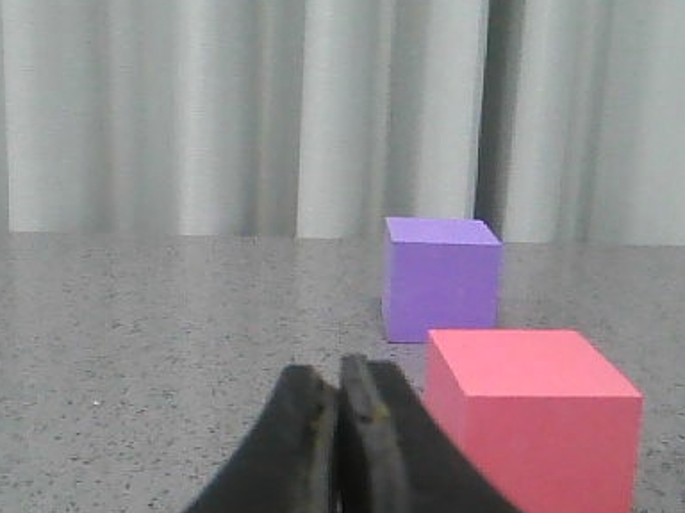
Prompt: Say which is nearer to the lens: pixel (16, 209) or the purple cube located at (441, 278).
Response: The purple cube located at (441, 278).

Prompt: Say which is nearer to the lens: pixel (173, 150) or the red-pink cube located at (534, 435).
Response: The red-pink cube located at (534, 435).

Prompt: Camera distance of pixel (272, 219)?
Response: 74.7 centimetres.

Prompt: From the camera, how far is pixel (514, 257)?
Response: 68.9 centimetres.

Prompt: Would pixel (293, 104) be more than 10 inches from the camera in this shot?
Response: Yep.

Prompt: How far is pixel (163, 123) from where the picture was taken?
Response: 70.8 centimetres.

